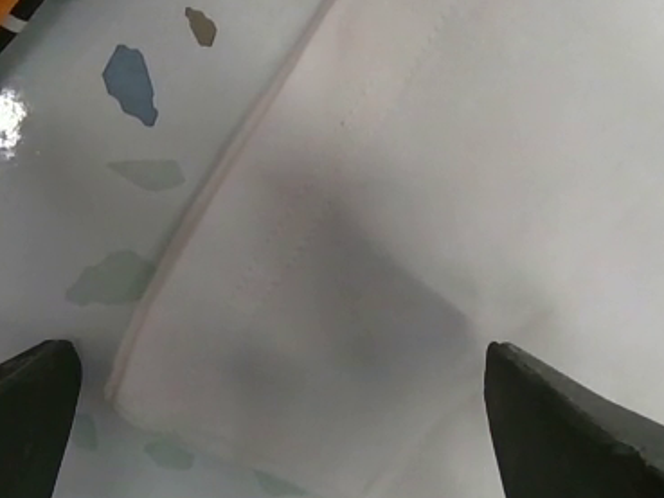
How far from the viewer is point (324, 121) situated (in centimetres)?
14.4

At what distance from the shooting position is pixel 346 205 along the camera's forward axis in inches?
5.87

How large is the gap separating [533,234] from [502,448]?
4.8cm

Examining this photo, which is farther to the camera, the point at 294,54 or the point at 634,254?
the point at 634,254

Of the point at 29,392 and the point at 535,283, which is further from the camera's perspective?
the point at 535,283

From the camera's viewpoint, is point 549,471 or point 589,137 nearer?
point 549,471

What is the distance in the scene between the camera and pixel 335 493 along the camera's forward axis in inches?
6.61

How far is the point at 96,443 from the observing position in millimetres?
156

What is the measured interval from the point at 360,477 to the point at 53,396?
2.93 inches

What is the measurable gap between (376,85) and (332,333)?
0.179 feet

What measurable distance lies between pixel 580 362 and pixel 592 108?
0.06m

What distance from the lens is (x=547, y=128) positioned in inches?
5.93

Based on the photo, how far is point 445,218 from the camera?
0.15 meters

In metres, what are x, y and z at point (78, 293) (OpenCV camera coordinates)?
(-0.053, 0.009, 0.146)

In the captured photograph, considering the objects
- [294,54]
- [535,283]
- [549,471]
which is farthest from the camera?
[535,283]

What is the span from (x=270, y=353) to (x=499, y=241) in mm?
56

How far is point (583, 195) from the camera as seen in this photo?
156 millimetres

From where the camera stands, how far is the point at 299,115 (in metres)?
0.14

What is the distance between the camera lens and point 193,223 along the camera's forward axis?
0.478 ft

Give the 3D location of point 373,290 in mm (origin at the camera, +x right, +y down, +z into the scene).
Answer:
(9, 9, 155)

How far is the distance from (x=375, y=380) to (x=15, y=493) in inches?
3.08

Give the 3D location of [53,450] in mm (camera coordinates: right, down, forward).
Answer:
(-53, 39, 133)

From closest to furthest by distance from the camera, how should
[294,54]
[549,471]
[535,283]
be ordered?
1. [549,471]
2. [294,54]
3. [535,283]
